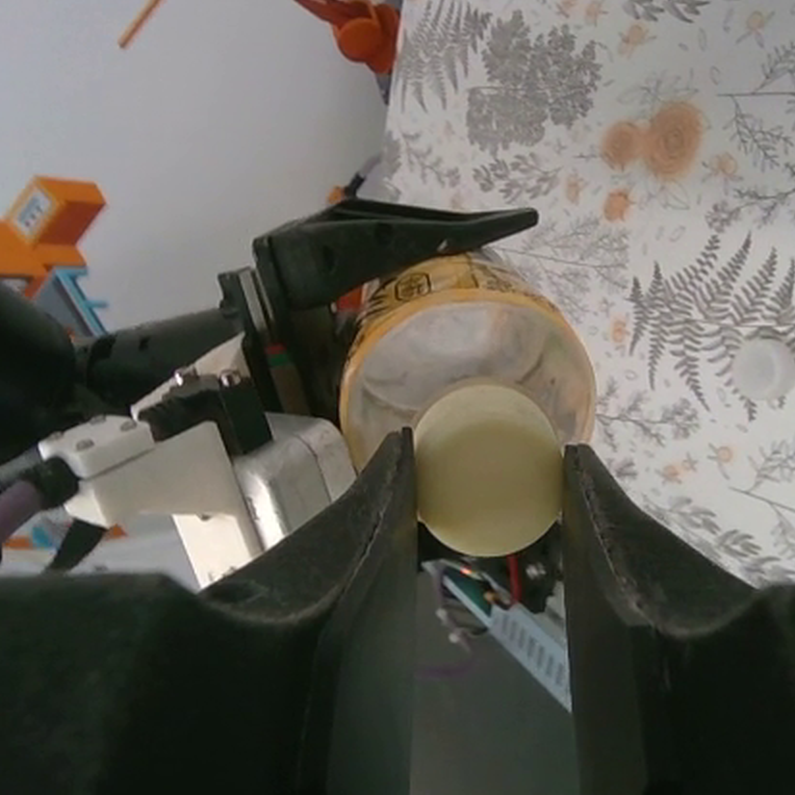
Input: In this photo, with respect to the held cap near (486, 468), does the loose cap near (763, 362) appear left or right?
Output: Right.
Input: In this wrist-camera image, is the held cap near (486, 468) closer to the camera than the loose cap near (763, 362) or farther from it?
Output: Closer.
